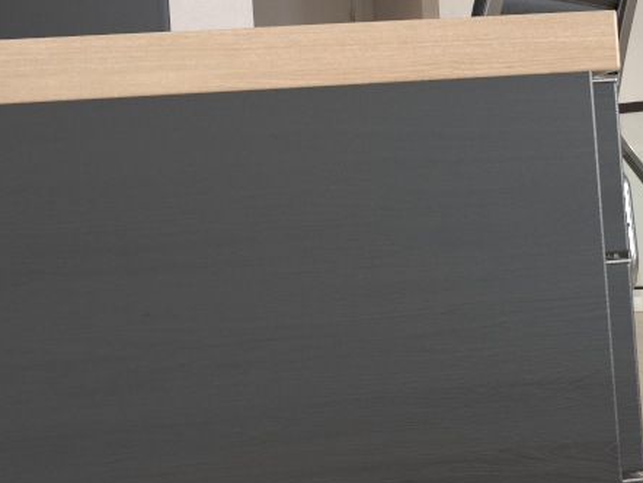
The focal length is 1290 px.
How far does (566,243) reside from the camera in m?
0.88

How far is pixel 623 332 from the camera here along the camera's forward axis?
898mm

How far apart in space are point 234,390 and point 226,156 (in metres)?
0.15

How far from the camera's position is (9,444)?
84cm

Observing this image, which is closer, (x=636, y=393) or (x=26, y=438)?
(x=26, y=438)

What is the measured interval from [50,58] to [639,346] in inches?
169

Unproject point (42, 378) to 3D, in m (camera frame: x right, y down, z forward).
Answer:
(-0.18, 0.09, 0.84)

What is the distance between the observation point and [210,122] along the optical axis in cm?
85

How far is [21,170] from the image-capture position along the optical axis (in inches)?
32.9

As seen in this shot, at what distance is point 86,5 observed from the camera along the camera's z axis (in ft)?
4.40

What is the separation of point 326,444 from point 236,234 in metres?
0.15

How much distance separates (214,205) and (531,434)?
0.27 metres

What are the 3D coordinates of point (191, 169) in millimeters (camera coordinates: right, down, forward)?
(-86, -48, 849)

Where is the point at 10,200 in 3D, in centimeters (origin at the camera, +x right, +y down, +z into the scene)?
(-20, -3, 83)

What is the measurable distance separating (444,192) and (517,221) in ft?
0.18

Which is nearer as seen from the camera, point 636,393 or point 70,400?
point 70,400

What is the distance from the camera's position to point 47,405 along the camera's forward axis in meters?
0.84

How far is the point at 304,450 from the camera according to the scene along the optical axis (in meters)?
0.86

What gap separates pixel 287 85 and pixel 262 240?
0.10 m

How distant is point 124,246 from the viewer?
85cm
